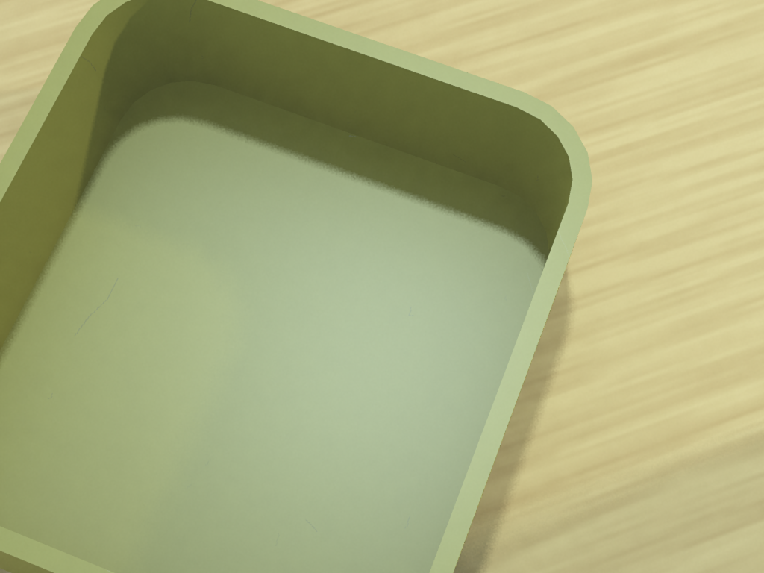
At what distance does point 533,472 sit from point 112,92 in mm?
171

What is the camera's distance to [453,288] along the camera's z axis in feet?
1.366

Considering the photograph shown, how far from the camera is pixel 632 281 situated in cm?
42.1

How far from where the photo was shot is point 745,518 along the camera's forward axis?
39.5 centimetres

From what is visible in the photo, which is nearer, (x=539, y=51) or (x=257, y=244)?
(x=257, y=244)

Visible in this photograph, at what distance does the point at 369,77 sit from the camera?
39.9 centimetres

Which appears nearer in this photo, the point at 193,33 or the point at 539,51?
the point at 193,33

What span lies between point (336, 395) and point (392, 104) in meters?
0.087

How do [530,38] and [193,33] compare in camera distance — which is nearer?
[193,33]

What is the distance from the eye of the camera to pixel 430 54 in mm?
450

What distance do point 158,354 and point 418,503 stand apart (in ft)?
0.290

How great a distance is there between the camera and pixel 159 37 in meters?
0.416

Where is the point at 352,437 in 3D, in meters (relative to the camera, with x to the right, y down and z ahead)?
(-0.009, 0.044, 0.399)

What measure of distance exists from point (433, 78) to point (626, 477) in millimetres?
127

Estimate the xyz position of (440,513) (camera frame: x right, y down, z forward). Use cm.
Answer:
(1.7, 6.4, 39.1)

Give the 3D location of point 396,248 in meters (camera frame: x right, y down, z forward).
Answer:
(0.004, -0.012, 0.421)

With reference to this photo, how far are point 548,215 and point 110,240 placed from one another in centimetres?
13.3

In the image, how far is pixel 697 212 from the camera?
16.94 inches

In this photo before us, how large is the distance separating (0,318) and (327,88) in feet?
0.386

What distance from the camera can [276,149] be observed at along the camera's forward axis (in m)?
0.433

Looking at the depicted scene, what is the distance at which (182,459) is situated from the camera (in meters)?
0.396
